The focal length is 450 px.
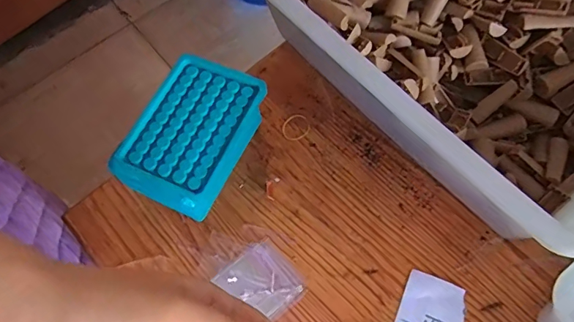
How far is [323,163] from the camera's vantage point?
47.8 cm

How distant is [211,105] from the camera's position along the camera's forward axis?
1.418ft

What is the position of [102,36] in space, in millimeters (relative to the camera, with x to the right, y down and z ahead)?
(-500, -335, 1218)

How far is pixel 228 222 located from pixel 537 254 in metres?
0.294

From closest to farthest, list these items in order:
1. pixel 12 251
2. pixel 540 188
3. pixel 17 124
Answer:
pixel 12 251 < pixel 540 188 < pixel 17 124

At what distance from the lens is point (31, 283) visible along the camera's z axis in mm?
180

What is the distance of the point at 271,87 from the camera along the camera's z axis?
515 millimetres

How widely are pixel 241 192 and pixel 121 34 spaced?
933mm

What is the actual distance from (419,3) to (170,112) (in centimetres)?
26.5

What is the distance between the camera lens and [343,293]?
16.63 inches

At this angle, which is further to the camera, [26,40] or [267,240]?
[26,40]

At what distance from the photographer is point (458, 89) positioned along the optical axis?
1.454ft

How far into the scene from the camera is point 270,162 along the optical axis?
1.577ft

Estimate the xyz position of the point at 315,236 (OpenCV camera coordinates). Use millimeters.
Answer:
(29, 74, 447)

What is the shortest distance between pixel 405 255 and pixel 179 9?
3.360ft

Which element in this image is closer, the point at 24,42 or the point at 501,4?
the point at 501,4

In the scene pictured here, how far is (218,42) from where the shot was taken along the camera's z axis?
121.8cm

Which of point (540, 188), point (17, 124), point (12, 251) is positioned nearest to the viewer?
point (12, 251)

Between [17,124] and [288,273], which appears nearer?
[288,273]

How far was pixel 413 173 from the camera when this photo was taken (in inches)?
18.26

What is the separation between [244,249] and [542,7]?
365mm

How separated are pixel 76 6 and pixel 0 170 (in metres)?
0.947

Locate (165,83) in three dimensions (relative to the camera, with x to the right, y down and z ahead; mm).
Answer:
(-119, -76, 441)
